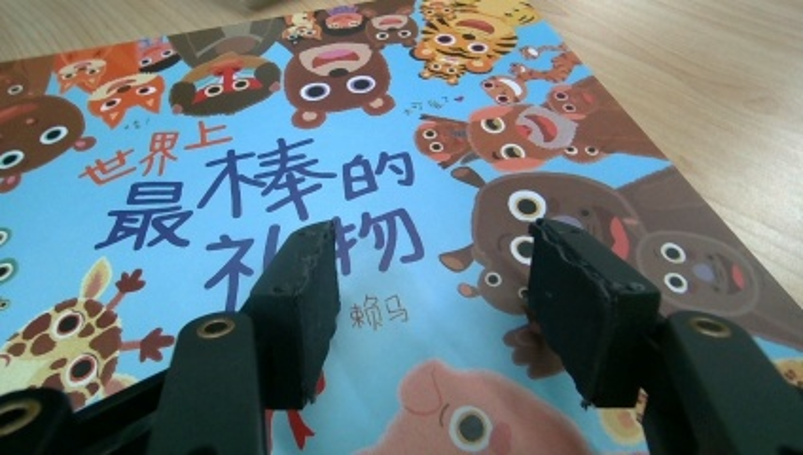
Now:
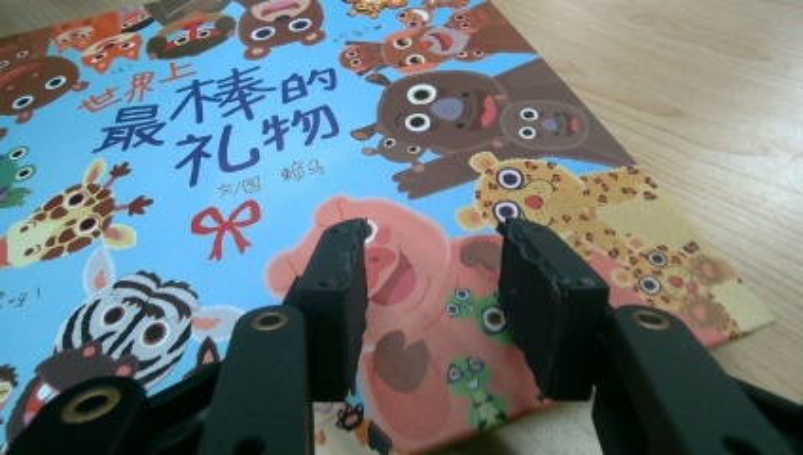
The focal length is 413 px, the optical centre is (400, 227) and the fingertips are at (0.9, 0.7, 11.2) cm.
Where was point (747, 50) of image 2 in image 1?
out of view
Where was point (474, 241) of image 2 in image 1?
out of view
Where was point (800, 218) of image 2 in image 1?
out of view
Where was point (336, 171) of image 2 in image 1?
[425, 318]
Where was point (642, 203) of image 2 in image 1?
out of view
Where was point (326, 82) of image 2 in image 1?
[401, 173]
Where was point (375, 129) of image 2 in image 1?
[472, 255]
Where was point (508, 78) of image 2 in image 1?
[636, 194]
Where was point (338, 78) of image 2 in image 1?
[415, 169]
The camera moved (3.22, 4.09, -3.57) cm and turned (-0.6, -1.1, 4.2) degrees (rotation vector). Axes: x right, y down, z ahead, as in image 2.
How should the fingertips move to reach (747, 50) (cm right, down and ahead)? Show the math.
Match in image 1: out of view, so can't triangulate
Depth by eye ≈ 19.1 cm
Right of the camera ≈ 16.2 cm
Down from the camera ≈ -8.3 cm
From the fingertips = (right, down, depth) - fingertips = (16.2, -8.3, 19.1) - (0.9, 0.7, 11.2) = (15.3, -9.0, 7.9) cm
Between the fingers? no
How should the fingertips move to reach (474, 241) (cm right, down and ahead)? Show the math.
Match in image 1: out of view, so can't triangulate
Depth by eye ≈ 12.0 cm
Right of the camera = (x - centre x) · depth / focal length = (474 - 400) · 12.0 / 413 = 2.2 cm
Down from the camera = (y - centre y) · depth / focal length = (241 - 227) · 12.0 / 413 = 0.4 cm
From the fingertips = (right, down, depth) - fingertips = (2.2, 0.4, 12.0) - (0.9, 0.7, 11.2) = (1.3, -0.3, 0.8) cm
Between the fingers? maybe
